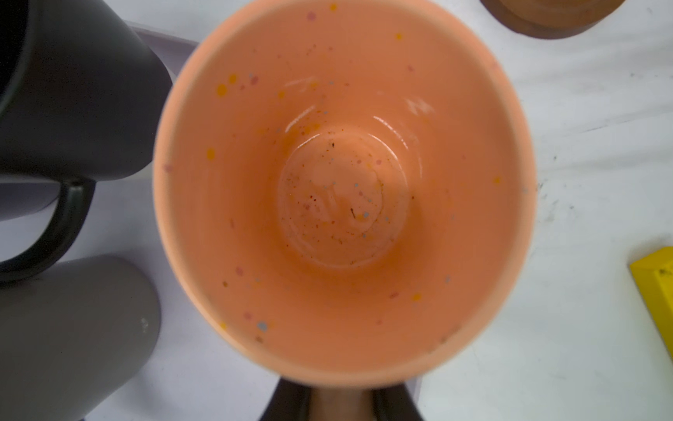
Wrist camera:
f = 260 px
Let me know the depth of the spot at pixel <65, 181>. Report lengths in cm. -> 11.7 cm
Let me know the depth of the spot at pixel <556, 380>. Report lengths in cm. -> 17.0 cm
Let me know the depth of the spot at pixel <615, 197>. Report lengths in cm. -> 17.0 cm
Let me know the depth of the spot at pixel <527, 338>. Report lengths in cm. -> 17.0 cm
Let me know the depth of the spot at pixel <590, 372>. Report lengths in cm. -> 16.9 cm
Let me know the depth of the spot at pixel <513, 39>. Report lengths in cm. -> 17.2 cm
